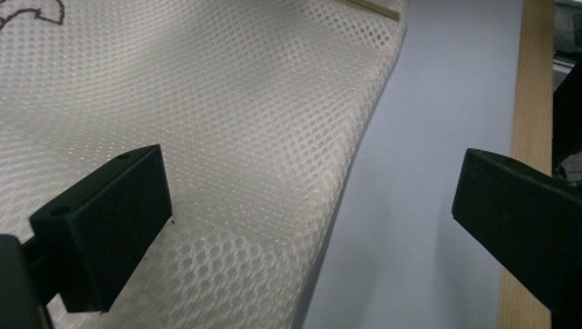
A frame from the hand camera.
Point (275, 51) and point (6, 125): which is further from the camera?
point (275, 51)

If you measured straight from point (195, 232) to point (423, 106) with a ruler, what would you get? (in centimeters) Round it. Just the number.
13

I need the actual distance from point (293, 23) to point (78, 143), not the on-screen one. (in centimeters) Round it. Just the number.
12

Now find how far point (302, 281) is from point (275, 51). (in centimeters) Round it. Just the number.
12

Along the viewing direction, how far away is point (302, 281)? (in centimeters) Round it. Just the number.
10

